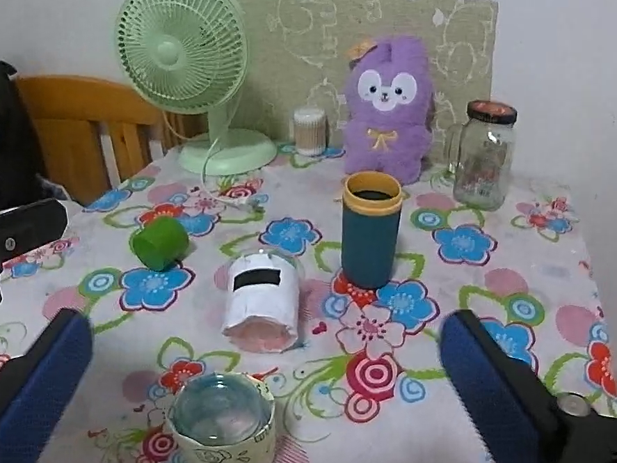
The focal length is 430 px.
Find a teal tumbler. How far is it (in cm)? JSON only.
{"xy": [369, 240], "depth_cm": 40.7}
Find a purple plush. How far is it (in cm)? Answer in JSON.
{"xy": [384, 118], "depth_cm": 61.2}
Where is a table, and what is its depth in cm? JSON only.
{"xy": [533, 315], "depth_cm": 36.9}
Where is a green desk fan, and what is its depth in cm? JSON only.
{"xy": [192, 65], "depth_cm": 58.3}
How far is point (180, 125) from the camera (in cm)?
85.2
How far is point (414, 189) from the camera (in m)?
0.619
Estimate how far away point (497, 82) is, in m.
0.602
